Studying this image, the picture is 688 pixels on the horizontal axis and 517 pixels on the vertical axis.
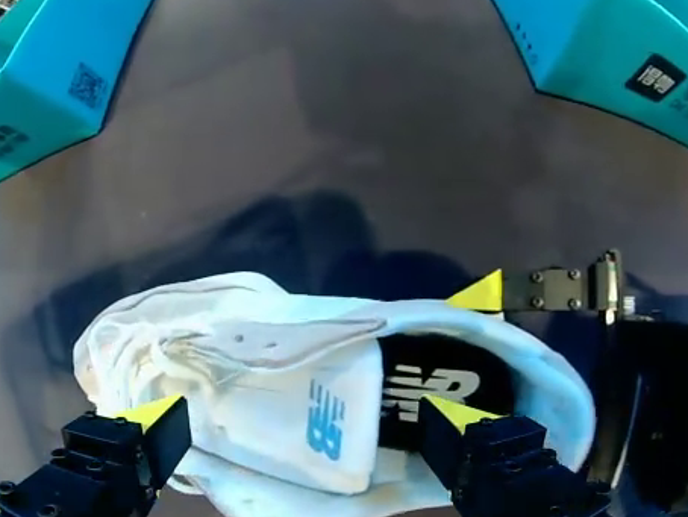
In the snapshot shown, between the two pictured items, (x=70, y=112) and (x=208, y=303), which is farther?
(x=70, y=112)

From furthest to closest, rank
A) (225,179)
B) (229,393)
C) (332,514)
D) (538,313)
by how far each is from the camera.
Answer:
(225,179) > (538,313) > (229,393) > (332,514)

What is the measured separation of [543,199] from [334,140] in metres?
0.156

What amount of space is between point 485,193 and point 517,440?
0.170 m

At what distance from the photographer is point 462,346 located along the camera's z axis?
15.1cm

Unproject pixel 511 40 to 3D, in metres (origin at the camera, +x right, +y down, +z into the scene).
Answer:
(0.162, -0.202, 0.216)

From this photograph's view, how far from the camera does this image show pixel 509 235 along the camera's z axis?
0.195 meters

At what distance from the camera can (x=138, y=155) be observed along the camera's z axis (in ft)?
0.752

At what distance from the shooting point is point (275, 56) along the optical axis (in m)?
0.230

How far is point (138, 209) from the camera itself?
22.2cm

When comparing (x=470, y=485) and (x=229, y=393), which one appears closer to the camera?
(x=470, y=485)

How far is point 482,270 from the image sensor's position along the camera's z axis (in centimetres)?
19.4

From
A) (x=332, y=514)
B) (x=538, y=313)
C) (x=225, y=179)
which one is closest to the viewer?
(x=332, y=514)

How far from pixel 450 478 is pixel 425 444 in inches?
1.00

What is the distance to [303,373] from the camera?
10.6cm

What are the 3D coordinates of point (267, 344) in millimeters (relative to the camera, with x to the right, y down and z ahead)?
(-27, 31, 108)

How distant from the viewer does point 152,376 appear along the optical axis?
122 mm

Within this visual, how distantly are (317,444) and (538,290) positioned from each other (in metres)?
0.121

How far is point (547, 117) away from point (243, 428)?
0.952 ft

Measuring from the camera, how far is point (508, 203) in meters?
0.198

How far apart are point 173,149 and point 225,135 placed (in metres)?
0.048

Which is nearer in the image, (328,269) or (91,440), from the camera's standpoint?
(91,440)

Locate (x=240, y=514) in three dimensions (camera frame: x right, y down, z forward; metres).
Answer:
(-0.034, 0.090, 0.082)
